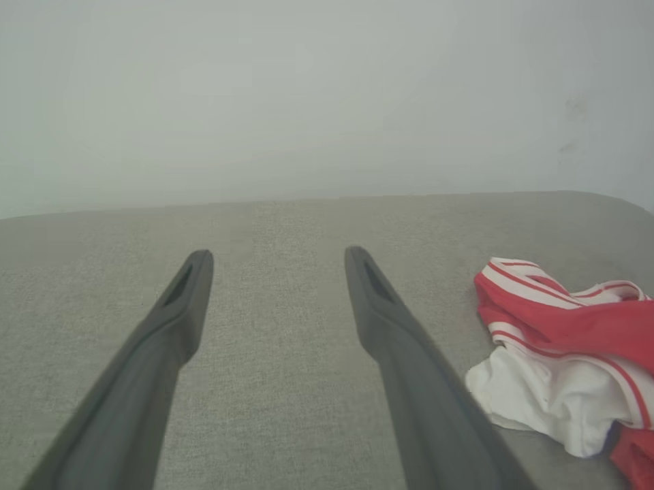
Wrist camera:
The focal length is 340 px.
From the viewpoint of this photo, the point at [56, 236] is 364 mm away.
The z-distance from the camera to the point at [597, 375] is 212 mm.
The image puts the point at [516, 320] at a depth of 281 mm.
Of the point at [573, 183] and the point at [30, 444], nearest the camera position is the point at [30, 444].
The point at [189, 386] lies at roughly 230 mm from the camera.
The camera depth at the point at [5, 287] is 287 mm.
